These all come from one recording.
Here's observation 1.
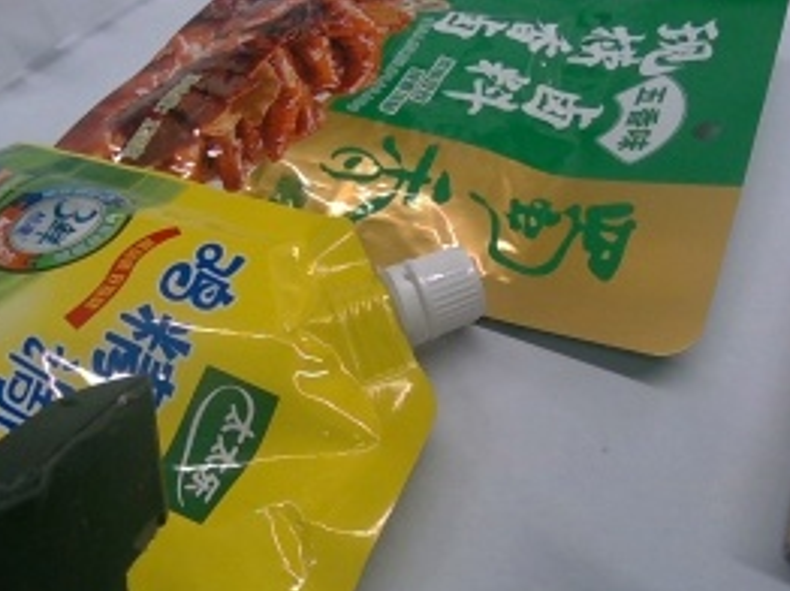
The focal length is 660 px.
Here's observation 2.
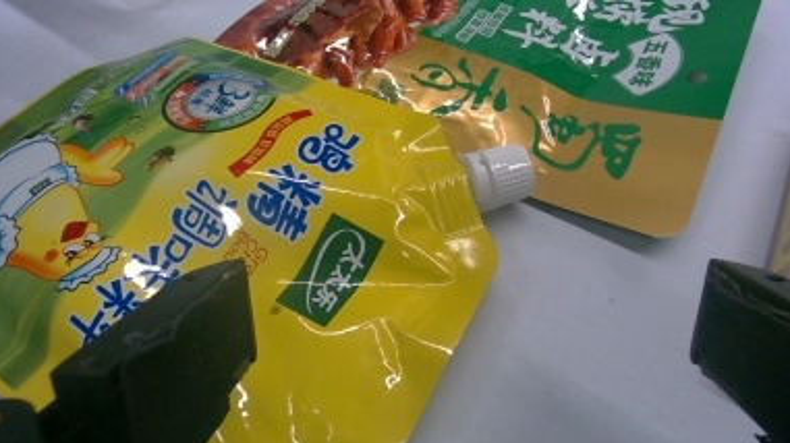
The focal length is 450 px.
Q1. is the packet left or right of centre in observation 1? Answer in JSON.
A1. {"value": "right"}

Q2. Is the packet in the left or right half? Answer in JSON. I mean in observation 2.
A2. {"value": "left"}

